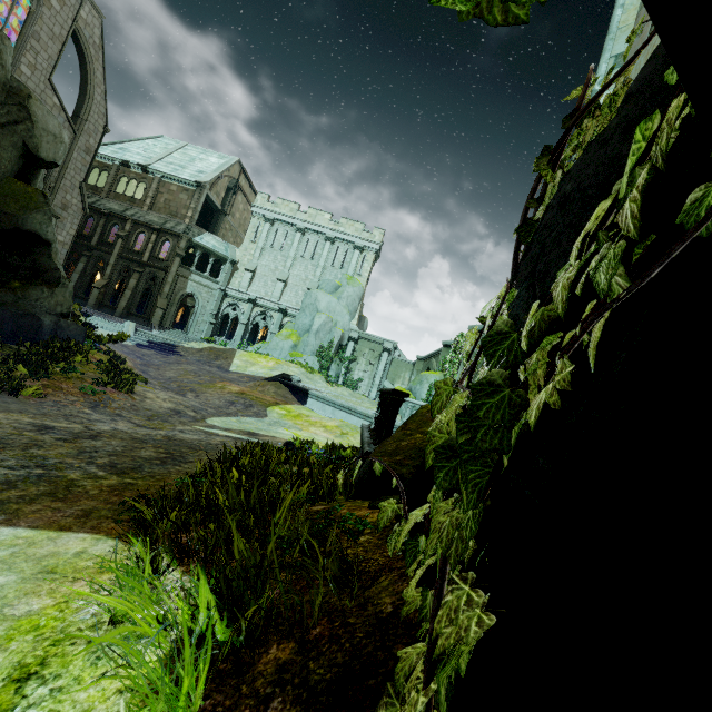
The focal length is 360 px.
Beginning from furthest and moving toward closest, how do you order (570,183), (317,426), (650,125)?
(317,426), (570,183), (650,125)

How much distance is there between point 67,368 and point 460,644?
37.8 feet

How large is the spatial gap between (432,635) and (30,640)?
1942 millimetres

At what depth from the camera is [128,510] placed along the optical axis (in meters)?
3.07

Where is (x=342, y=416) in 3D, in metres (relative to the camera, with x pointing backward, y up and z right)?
(-15.28, -2.60, -0.60)

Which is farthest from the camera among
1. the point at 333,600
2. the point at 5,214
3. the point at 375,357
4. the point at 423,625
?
the point at 375,357

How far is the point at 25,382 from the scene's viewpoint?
25.2 ft

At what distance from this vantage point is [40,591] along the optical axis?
6.82ft

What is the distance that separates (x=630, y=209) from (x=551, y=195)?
61.5 inches

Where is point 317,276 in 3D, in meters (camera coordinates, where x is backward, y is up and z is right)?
(-36.22, 8.09, -3.90)

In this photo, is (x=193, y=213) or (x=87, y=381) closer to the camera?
(x=87, y=381)

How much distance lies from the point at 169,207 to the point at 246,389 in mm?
26872

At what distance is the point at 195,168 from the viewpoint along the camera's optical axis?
36.1m

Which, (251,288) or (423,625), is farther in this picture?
(251,288)

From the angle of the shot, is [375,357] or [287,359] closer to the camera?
[287,359]

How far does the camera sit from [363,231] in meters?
36.7

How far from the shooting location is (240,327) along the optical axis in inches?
1383

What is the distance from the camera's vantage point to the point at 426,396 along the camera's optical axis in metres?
18.6

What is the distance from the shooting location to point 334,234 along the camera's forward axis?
3666cm

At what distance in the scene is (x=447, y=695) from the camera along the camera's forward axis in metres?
1.08

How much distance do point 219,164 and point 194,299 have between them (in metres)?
15.3

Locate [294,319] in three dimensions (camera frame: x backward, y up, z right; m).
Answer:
(-35.72, 3.63, -6.19)

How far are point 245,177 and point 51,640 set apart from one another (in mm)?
47585
